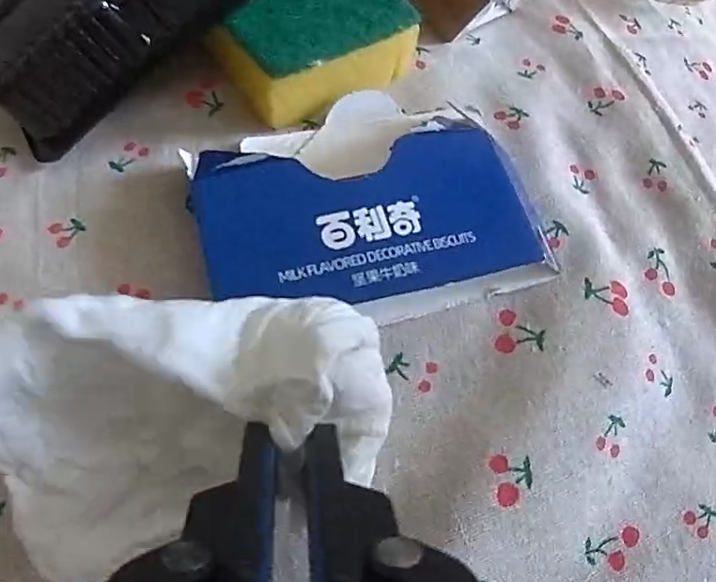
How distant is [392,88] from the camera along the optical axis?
20.0 centimetres

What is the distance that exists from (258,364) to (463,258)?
64mm

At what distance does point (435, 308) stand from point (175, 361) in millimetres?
78

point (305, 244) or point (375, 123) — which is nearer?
point (305, 244)

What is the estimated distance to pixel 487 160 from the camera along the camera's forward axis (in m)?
0.165

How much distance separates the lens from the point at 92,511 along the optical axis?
115mm

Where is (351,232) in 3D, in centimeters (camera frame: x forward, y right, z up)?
(15.0, -0.2, 1.5)

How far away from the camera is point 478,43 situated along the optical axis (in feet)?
0.717

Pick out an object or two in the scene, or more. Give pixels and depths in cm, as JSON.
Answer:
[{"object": "cloth", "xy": [689, 365], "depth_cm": 16.7}, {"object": "blue box", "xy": [369, 233], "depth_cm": 15.1}, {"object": "tissue", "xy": [163, 402], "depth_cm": 11.8}]

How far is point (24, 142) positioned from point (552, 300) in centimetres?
18.2

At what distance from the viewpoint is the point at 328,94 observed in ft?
0.601

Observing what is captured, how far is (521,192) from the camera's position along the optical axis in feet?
0.547

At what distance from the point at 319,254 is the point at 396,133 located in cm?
6.2

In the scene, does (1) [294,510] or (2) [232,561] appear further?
(1) [294,510]

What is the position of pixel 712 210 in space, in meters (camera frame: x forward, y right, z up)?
(0.192, 0.138, 0.031)

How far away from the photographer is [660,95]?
0.215 meters

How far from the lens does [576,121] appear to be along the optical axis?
20.6 cm
